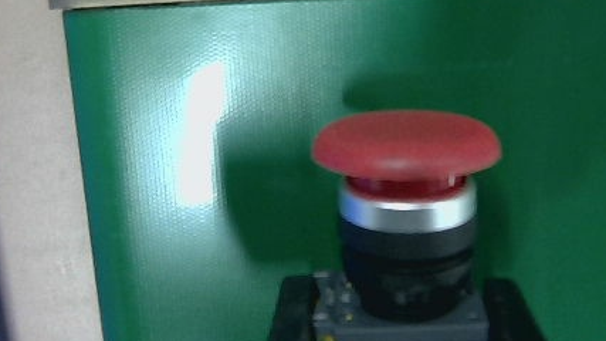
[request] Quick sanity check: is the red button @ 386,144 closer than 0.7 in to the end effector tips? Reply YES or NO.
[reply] NO.
